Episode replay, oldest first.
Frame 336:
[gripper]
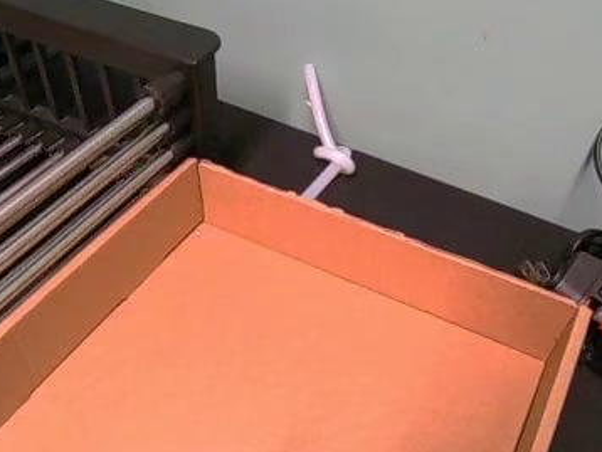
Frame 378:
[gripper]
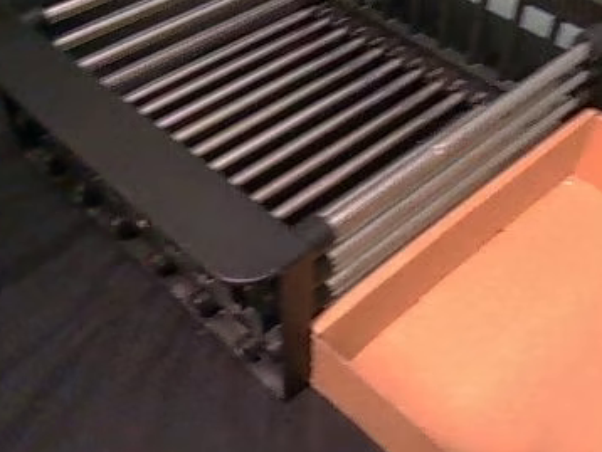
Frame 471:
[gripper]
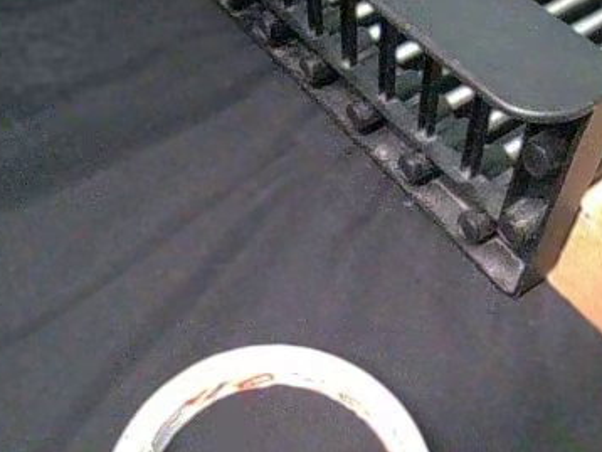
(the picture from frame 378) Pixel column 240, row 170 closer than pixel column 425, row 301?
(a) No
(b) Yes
(a)
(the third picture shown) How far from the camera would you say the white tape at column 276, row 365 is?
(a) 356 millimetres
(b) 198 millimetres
(b)
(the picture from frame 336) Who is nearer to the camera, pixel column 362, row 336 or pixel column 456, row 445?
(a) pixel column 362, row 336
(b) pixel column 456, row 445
(b)
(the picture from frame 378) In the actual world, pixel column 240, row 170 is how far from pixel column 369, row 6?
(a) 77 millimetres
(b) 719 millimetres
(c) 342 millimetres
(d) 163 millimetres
(d)
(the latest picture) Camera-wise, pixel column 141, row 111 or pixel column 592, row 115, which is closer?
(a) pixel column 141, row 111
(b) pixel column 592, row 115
(b)
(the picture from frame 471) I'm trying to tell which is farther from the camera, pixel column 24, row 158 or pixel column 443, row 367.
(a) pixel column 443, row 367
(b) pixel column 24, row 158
(b)
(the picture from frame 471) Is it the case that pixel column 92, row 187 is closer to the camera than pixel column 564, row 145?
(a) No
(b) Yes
(a)
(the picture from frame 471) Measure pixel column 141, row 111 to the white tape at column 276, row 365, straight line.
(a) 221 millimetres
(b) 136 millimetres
(b)
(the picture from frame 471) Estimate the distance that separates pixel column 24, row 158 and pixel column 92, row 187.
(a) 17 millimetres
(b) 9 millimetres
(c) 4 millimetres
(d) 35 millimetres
(d)
